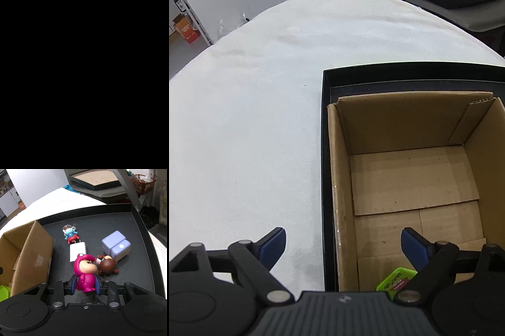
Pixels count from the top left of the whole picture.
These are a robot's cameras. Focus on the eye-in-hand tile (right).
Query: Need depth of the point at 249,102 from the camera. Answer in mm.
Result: 338 millimeters
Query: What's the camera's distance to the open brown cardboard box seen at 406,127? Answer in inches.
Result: 8.2 inches
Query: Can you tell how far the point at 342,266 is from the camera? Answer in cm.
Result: 12.9 centimeters
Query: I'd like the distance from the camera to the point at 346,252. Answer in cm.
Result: 14.5 centimeters
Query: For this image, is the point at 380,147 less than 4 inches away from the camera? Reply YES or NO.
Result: NO
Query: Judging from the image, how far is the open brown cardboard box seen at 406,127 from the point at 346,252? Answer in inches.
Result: 5.2 inches
